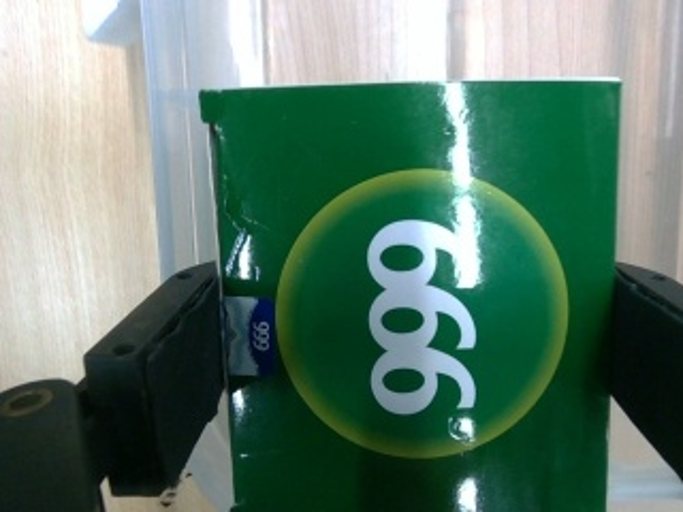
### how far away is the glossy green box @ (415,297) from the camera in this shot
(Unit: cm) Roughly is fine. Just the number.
8

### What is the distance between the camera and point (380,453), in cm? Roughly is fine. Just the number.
8

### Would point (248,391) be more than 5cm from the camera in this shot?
Yes

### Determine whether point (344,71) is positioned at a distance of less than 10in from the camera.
Yes

